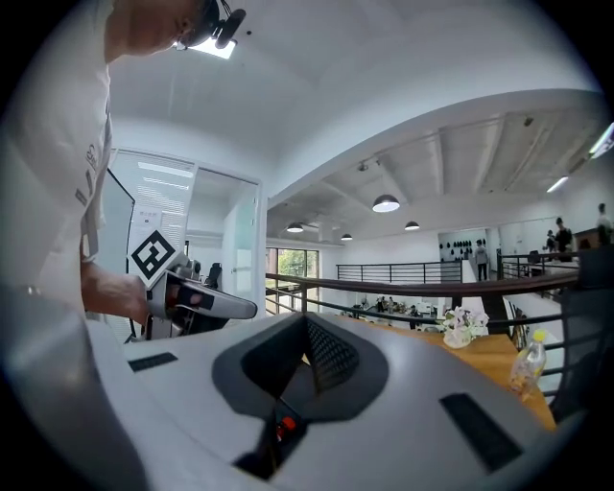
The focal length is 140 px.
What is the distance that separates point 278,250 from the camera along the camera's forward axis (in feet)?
20.521

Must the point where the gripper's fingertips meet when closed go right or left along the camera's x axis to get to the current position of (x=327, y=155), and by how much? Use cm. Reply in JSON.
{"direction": "right", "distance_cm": 21.6}

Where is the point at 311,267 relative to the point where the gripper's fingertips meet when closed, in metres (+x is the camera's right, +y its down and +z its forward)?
(0.190, 1.175, 7.256)

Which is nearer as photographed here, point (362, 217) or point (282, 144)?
point (282, 144)

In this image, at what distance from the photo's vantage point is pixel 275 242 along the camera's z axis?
5.873 metres

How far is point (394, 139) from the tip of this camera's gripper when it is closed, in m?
1.485

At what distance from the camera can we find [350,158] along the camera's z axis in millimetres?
1295

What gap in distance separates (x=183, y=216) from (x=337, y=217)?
18.240 ft

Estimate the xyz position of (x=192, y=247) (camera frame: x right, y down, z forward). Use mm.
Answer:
(-3495, 141, 3708)

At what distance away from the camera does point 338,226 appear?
599.1 centimetres

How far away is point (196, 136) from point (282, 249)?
522.7 cm

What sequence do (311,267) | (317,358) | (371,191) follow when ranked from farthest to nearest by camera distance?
1. (311,267)
2. (371,191)
3. (317,358)

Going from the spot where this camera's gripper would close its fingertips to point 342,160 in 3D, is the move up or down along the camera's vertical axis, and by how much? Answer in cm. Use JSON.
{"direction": "up", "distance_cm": 89.4}

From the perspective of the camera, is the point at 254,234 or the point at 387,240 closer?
the point at 254,234

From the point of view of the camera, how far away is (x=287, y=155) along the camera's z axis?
6.888ft

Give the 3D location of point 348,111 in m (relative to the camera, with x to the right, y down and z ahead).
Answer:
(0.456, -1.468, 1.250)

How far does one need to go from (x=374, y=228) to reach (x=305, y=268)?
382.2 cm

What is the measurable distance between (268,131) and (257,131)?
0.236 metres

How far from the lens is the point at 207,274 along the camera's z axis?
391.2 cm

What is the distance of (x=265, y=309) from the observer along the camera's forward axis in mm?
1939

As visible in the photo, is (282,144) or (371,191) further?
(371,191)

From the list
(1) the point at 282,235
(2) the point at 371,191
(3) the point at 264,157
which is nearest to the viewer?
(3) the point at 264,157

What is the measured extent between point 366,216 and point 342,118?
5528 millimetres

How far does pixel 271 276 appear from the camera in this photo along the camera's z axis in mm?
2035

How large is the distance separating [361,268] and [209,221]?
6.619m

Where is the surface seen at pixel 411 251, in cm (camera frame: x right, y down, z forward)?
(440.0, 36.2, 539.9)

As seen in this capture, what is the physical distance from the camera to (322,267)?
7426 mm
